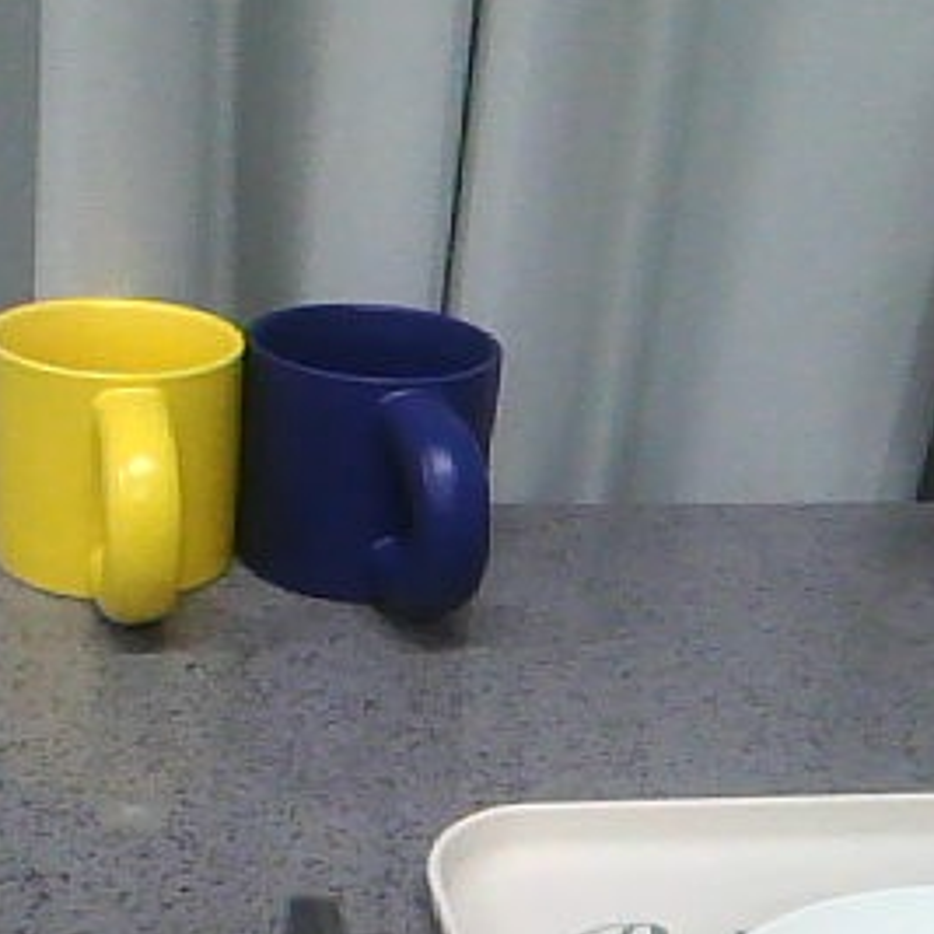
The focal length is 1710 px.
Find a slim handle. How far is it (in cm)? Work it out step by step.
Location: (425, 568)
Edge pixels: (430, 397), (430, 617)
Size in pixels = 617 - 397 = 220 px
True size: about 7.1 cm
Distance = focal length * true size / size in pixels = 1710 * 7.1 / 220 = 55.2 cm
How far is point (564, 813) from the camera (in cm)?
45.5
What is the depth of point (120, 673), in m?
0.537
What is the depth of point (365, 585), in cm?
58.8
